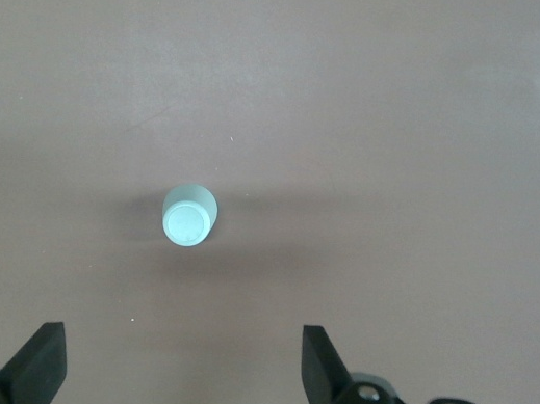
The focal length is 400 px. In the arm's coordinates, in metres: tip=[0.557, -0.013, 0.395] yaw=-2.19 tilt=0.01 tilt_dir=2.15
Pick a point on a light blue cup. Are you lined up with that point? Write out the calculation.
Light blue cup: at (189, 205)
Going straight down, the gripper lands at: (203, 205)
Error right in the image ~ -0.015 m
Error up in the image ~ 0.003 m
Image right, in the arm's axes = (cos(yaw), sin(yaw)) = (cos(-2.19), sin(-2.19)) = (-0.580, -0.814)
Image up, in the arm's axes = (-sin(yaw), cos(yaw)) = (0.814, -0.580)
Move = error right * image right + error up * image up = -0.015 * (-0.580, -0.814) + 0.003 * (0.814, -0.580) = (0.011, 0.010) m
Goal = tip + move = (0.557, -0.013) + (0.011, 0.010) = (0.568, -0.003) m
Distance to move = sqrt(0.011**2 + 0.010**2) = 0.015 m
Lined up (within 0.02 m)? 0.015 < 0.02, so yes
